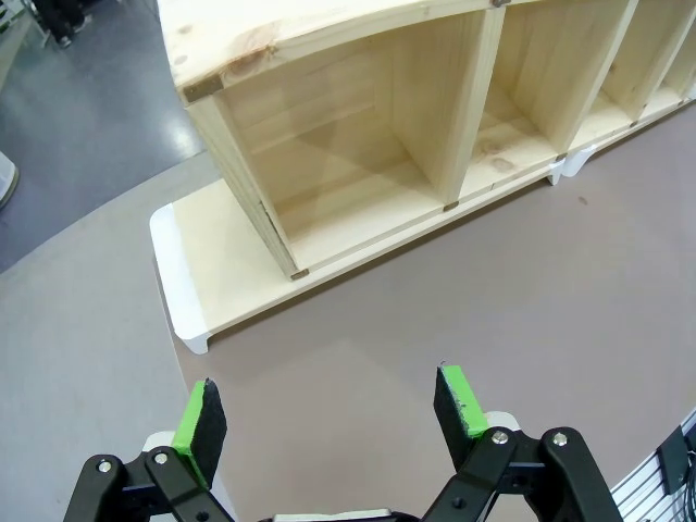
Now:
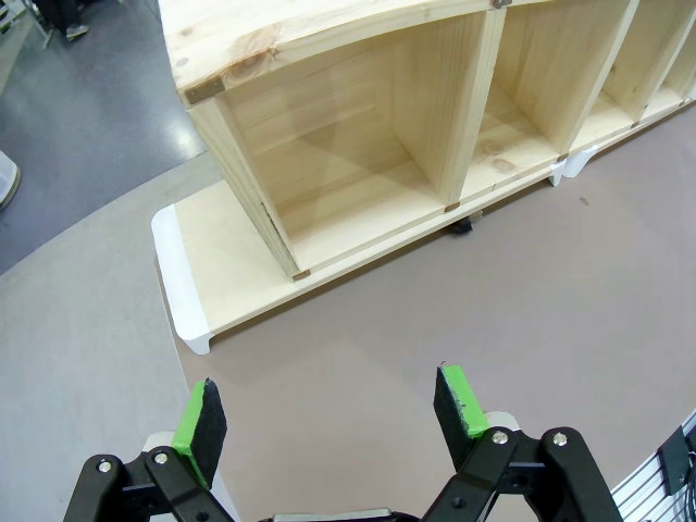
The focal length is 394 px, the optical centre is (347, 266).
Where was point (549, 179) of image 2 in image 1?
[548, 179]
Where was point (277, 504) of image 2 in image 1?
[276, 505]
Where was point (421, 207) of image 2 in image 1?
[420, 206]
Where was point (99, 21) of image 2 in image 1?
[98, 20]
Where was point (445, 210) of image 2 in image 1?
[444, 209]
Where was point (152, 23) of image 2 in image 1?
[151, 22]
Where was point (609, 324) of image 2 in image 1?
[608, 324]
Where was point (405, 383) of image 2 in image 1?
[403, 382]
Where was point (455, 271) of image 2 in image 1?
[453, 270]
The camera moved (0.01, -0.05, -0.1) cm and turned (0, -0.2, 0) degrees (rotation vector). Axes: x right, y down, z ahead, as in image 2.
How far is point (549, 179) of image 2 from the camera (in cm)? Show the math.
Same point in image 1: (548, 179)
Lens distortion: too large to triangulate
Estimated depth ≈ 51.9 cm
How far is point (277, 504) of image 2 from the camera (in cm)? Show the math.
Same point in image 1: (276, 505)
Lens distortion: too large to triangulate
Estimated depth ≈ 39.5 cm
